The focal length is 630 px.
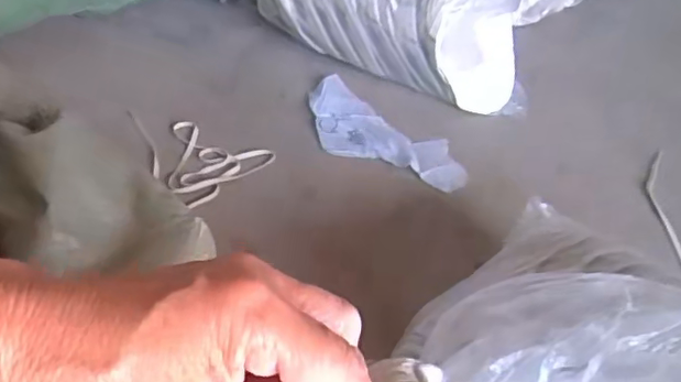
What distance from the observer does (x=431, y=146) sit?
942 mm

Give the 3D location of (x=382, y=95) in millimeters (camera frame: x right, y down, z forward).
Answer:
(70, -160, 1054)

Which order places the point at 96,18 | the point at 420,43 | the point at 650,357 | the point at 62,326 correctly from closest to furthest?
the point at 62,326 < the point at 650,357 < the point at 420,43 < the point at 96,18

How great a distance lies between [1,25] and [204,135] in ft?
1.30

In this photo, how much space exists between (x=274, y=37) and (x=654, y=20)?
2.161ft

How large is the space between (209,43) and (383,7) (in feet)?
1.16

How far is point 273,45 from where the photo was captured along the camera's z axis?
1099 mm

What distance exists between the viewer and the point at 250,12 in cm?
114.0

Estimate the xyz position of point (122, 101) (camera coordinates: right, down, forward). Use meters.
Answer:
(-0.355, -0.145, 1.025)

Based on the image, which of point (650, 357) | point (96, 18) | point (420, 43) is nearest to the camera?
point (650, 357)

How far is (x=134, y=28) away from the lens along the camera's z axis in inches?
44.39

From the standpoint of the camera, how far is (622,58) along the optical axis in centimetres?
113.6

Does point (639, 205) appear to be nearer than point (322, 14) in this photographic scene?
Yes

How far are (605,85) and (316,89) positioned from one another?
0.54 metres

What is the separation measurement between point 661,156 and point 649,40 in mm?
295

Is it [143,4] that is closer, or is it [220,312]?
[220,312]

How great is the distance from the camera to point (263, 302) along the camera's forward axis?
19.5 cm

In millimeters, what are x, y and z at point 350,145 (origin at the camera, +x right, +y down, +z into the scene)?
(15, -68, 954)

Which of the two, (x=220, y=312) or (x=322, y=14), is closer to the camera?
(x=220, y=312)

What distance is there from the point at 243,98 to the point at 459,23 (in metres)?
0.36

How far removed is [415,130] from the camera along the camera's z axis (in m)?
1.05

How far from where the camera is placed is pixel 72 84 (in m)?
1.01

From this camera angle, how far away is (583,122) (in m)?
0.96
